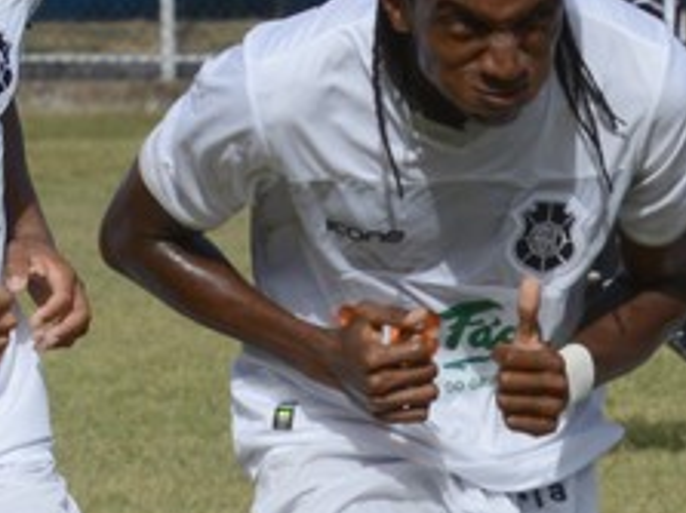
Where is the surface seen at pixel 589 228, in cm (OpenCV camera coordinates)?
(39, -4, 1172)

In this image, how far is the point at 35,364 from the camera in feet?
42.7

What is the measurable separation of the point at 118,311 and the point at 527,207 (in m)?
20.5

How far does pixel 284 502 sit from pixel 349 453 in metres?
0.14

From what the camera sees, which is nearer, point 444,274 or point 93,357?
point 444,274

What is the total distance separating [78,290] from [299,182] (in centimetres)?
58

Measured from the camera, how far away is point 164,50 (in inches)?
2060

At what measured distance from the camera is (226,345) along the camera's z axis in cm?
3033

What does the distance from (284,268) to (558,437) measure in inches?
23.9

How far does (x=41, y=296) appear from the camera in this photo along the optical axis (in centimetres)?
1135

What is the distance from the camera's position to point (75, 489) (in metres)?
23.3

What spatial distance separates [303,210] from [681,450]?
13.0 m

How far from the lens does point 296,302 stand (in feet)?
40.0

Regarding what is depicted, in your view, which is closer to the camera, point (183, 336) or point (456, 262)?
point (456, 262)

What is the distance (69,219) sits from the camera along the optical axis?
38.6 meters

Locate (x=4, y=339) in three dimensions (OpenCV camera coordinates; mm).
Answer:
(-454, 111, 9947)

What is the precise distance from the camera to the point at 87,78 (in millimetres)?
53042

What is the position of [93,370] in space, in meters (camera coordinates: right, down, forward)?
(-0.96, 0.44, 28.71)

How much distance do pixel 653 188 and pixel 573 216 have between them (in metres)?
0.13

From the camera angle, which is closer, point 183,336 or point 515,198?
point 515,198

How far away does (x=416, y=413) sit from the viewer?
11108 millimetres
